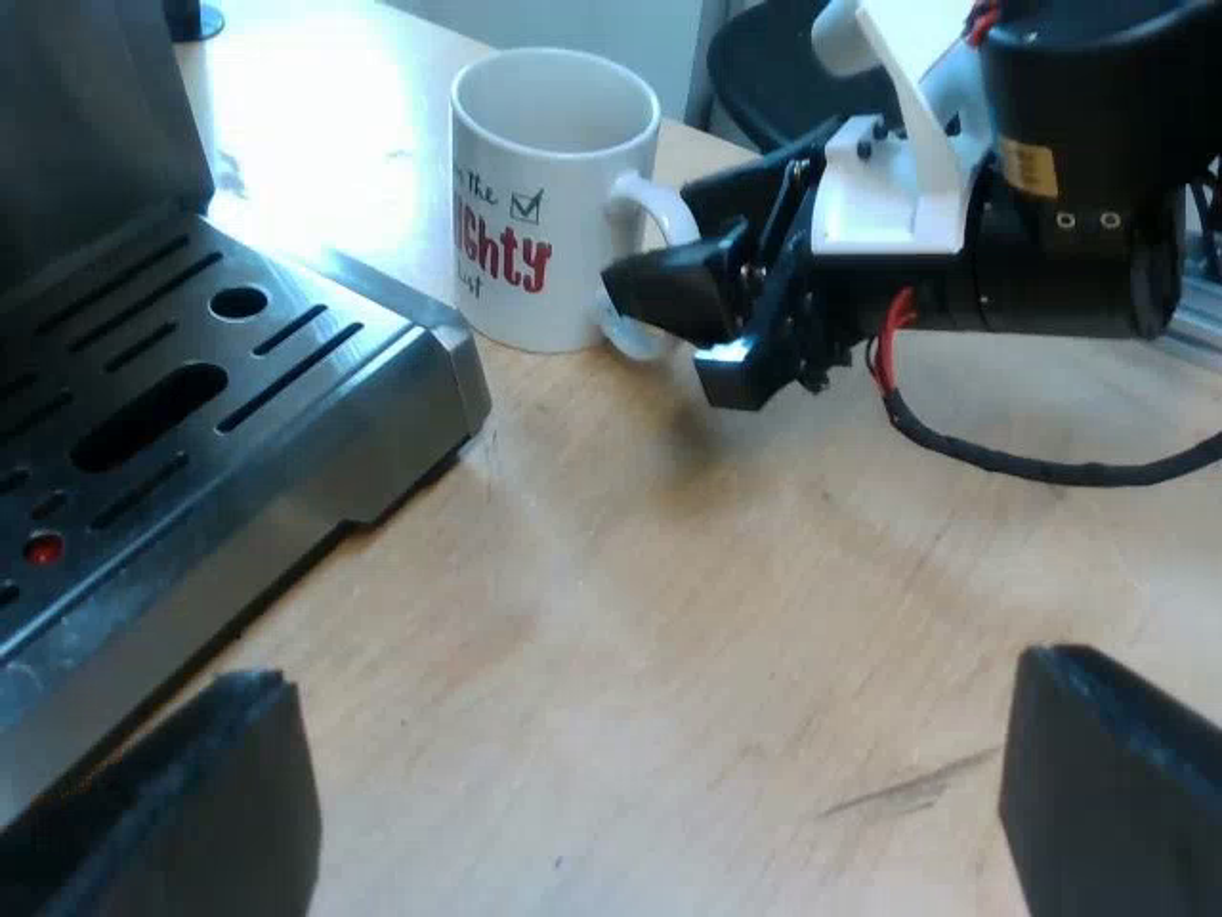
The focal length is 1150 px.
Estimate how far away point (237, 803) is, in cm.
10.0
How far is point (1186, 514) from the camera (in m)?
0.457
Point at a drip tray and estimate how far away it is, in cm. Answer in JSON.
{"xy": [214, 405], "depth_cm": 36.1}
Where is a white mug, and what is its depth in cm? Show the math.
Position in the image: (558, 125)
Opposite edges: (572, 51), (577, 347)
Apparent size = sqrt((577 - 572)**2 + (347 - 51)**2) = 296 px
True size ~ 11.9 cm
Depth = focal length * true size / apparent size = 1150 * 11.9 / 296 = 46.2 cm
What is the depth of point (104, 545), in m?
0.320
